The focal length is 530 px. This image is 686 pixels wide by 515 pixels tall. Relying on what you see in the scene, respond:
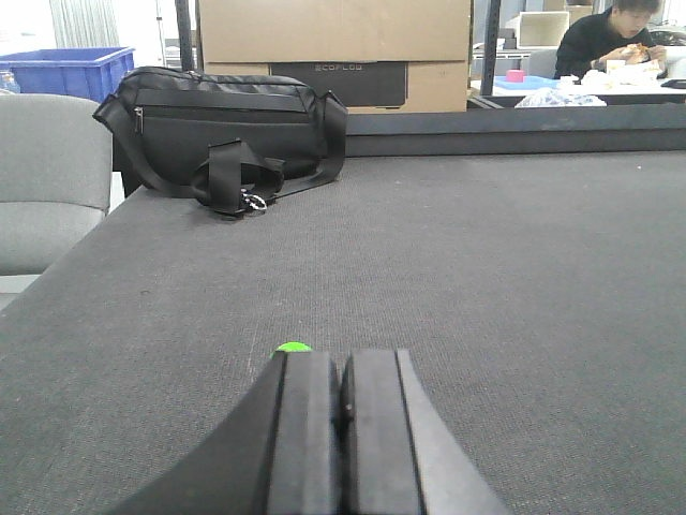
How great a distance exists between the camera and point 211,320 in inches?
16.99

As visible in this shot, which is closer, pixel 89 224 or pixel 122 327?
pixel 122 327

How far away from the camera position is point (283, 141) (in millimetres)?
790

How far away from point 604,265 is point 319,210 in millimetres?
328

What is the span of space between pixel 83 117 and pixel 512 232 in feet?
3.08

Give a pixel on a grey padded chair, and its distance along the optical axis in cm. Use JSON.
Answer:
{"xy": [48, 173], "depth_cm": 114.1}

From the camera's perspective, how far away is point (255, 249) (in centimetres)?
56.6

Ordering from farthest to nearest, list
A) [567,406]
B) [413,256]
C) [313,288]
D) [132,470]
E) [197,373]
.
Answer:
1. [413,256]
2. [313,288]
3. [197,373]
4. [567,406]
5. [132,470]

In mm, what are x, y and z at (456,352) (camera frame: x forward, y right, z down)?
(382, 90, 86)

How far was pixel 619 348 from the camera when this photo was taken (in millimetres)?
386

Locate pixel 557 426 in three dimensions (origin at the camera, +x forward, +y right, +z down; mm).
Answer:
(312, 133, 113)

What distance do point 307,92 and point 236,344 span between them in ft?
1.66

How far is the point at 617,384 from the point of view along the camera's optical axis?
0.35 m

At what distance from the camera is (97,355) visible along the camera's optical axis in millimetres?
391

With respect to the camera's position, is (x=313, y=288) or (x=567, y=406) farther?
(x=313, y=288)

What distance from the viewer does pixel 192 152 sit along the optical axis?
2.518 ft

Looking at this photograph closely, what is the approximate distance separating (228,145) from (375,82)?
0.34m

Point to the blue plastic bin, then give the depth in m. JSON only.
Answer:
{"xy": [71, 70], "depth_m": 1.373}

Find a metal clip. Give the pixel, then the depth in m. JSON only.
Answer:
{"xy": [254, 201], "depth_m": 0.675}

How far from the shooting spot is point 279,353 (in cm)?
10.2
